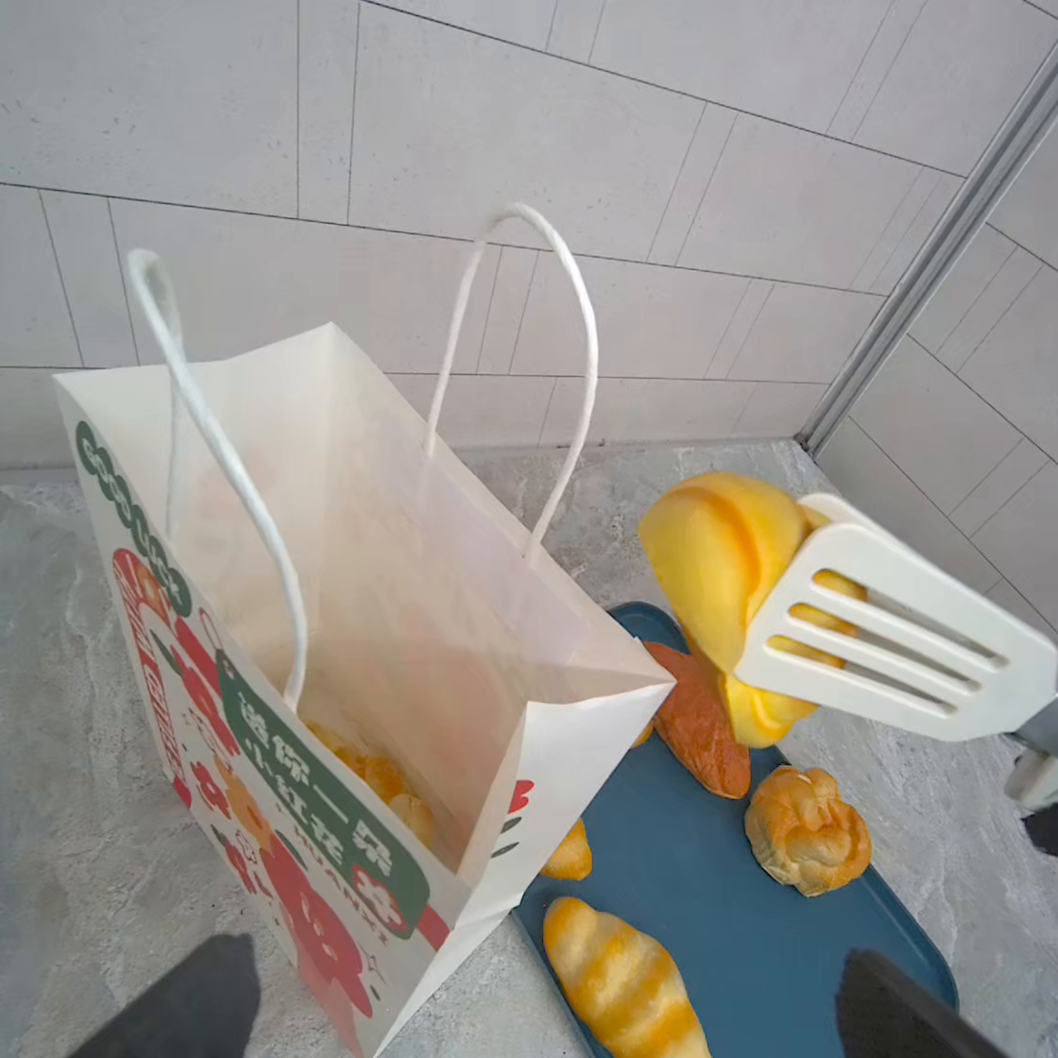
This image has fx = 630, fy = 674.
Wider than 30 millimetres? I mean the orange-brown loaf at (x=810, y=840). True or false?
True
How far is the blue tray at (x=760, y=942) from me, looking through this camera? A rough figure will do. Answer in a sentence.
Its depth is about 447 millimetres.
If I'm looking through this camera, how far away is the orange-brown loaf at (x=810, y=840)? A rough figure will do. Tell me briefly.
About 452 millimetres from the camera.
